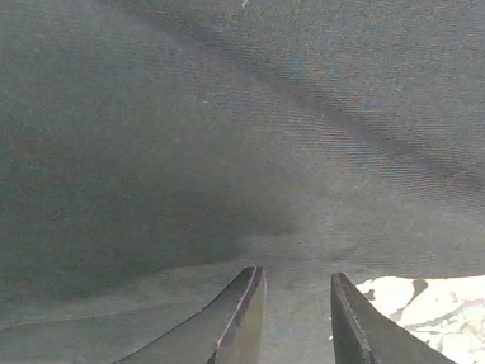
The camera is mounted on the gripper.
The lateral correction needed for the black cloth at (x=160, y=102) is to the left.
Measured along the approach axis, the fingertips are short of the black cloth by 0.014 m.
